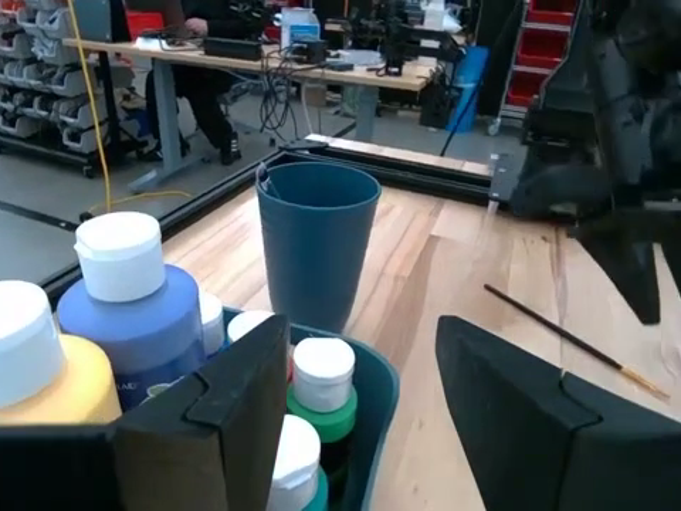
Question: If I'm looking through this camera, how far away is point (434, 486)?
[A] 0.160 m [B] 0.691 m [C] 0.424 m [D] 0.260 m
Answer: D

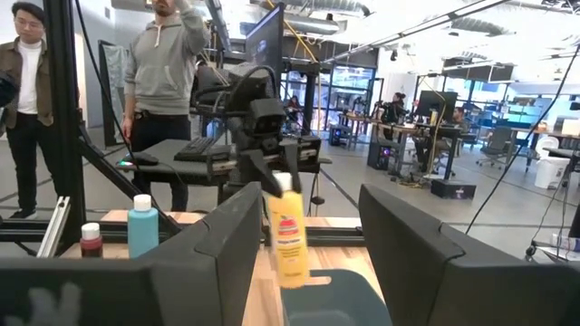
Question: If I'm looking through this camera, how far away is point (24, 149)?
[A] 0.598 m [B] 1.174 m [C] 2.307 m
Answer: C

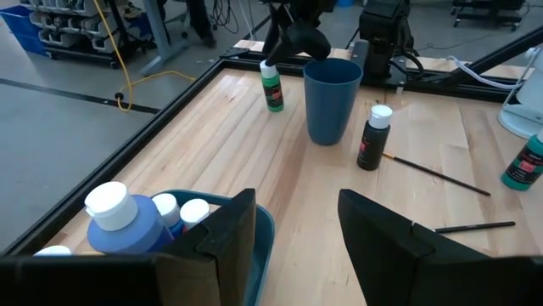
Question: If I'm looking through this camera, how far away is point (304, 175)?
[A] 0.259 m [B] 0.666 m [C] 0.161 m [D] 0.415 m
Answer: D

